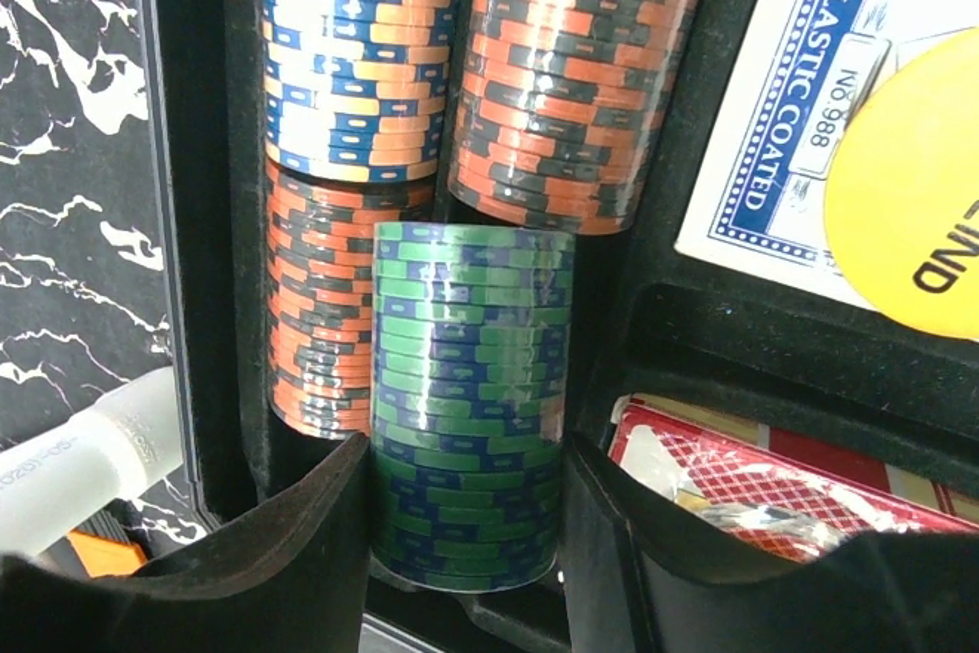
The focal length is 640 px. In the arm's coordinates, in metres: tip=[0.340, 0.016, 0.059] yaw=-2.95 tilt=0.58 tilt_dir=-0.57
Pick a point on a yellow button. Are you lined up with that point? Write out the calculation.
Yellow button: at (966, 178)
Going straight down, the gripper lands at: (468, 444)
Error right in the image ≈ 0.079 m
Error up in the image ≈ 0.067 m
Image right, in the arm's axes = (cos(yaw), sin(yaw)) = (cos(-2.95), sin(-2.95)) = (-0.982, -0.190)
Image up, in the arm's axes = (-sin(yaw), cos(yaw)) = (0.190, -0.982)
Move = error right × image right + error up × image up = 0.079 × (-0.982, -0.190) + 0.067 × (0.190, -0.982) = (-0.065, -0.081) m
New position = tip + move = (0.340, 0.016) + (-0.065, -0.081) = (0.275, -0.065) m
Distance to move = √((-0.065)² + (-0.081)²) = 0.104 m
Lined up (within 0.02 m)? 0.104 ≥ 0.02, so no
